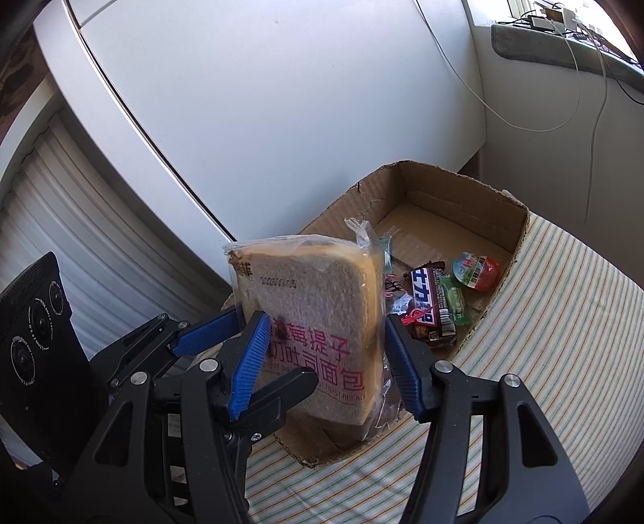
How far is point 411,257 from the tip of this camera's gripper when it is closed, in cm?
14.9

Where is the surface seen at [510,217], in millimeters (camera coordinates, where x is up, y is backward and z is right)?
(33, -176, 169)

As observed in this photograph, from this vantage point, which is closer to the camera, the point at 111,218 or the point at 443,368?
the point at 443,368

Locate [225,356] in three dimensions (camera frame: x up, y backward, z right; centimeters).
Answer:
(-3.8, -8.2, -3.7)

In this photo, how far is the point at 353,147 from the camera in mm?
305

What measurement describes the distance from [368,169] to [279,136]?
146 millimetres

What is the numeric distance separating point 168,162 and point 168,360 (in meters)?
0.176

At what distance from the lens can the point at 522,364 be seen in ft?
0.457

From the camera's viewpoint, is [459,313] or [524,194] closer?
[459,313]

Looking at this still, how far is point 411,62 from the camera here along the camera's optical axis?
10.92 inches

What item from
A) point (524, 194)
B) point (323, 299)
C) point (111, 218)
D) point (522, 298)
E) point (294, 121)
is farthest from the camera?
point (524, 194)

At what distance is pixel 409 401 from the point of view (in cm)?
7.0

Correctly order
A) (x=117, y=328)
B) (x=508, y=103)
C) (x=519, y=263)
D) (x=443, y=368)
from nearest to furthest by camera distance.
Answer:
(x=443, y=368)
(x=519, y=263)
(x=117, y=328)
(x=508, y=103)

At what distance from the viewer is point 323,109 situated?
25.5 cm

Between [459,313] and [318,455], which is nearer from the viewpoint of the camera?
[318,455]

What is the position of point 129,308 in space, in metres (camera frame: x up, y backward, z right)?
(-0.098, -0.344, -0.355)

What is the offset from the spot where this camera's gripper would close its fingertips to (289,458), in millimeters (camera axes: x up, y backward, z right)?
(-143, -33, -31)

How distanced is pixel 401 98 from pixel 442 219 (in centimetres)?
20.1

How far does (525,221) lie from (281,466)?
0.296 meters

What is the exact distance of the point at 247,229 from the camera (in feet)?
0.909

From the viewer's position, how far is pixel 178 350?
0.410 feet

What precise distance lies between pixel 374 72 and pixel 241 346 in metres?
0.343

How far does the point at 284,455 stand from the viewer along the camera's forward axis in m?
0.166

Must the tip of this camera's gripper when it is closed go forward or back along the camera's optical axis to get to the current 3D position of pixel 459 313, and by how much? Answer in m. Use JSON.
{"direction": "forward", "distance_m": 0.051}

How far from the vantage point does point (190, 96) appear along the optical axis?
0.171 metres

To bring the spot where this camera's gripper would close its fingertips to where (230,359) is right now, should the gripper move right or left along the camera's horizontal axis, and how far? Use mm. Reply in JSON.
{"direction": "left", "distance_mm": 35}

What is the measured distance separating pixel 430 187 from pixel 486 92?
432mm
